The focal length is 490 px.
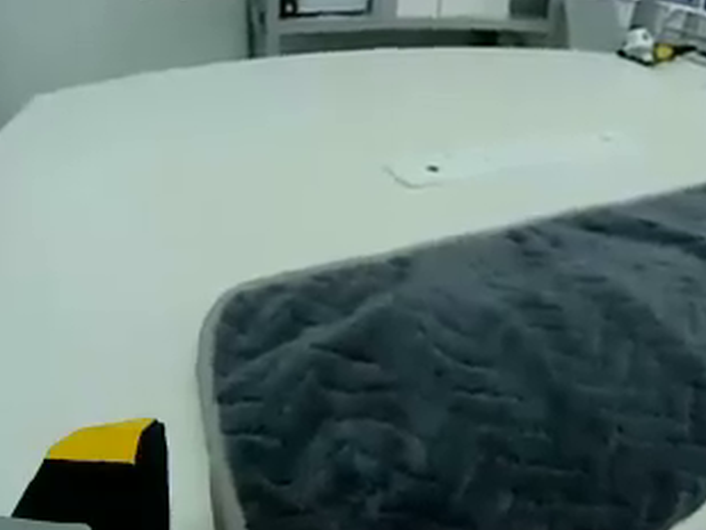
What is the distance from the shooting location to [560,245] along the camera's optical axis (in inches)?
10.80

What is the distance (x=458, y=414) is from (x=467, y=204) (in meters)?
0.20

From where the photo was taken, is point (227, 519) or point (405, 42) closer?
point (227, 519)

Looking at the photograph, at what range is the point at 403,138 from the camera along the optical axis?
45.7cm

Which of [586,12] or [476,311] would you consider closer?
[476,311]

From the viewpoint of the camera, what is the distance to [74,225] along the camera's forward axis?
322mm

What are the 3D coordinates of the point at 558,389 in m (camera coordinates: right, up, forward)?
(0.081, -0.053, 0.181)

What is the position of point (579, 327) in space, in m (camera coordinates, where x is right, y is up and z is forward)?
(0.106, -0.032, 0.211)

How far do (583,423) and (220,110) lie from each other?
0.53 meters

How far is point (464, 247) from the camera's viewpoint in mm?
277

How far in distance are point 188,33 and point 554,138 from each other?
2273 mm

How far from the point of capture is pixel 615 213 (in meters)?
0.31

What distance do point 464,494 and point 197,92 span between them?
64.3cm

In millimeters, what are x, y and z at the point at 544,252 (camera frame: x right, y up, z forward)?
(112, 6, 269)

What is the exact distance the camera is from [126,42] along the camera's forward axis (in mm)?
2070

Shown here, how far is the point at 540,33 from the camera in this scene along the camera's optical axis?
2417 mm

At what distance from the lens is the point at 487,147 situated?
1.426 feet

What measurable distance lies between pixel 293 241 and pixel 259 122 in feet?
0.85

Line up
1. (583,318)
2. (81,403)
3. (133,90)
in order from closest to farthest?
(81,403)
(583,318)
(133,90)

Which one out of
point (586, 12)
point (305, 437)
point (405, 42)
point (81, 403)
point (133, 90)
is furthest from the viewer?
point (405, 42)

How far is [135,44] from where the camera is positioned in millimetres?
2098

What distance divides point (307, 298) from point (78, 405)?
0.12m

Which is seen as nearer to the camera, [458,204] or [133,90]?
[458,204]
